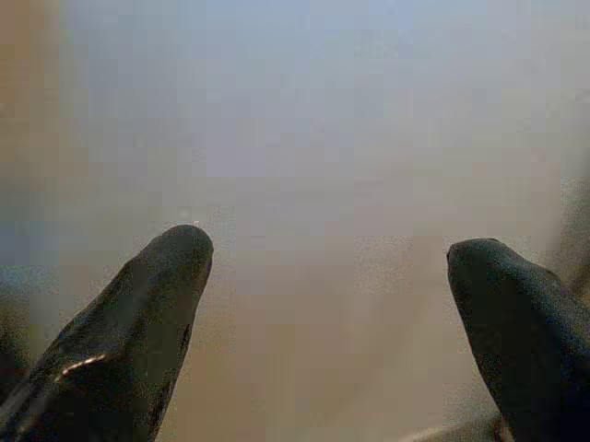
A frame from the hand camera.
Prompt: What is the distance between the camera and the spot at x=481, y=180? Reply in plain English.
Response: In this image, the depth of the spot at x=481, y=180 is roughly 42.3 centimetres.

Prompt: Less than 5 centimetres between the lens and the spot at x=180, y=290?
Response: No.

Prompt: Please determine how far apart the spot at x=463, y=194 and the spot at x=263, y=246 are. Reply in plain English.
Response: The straight-line distance between the spot at x=463, y=194 and the spot at x=263, y=246 is 23.4 centimetres.

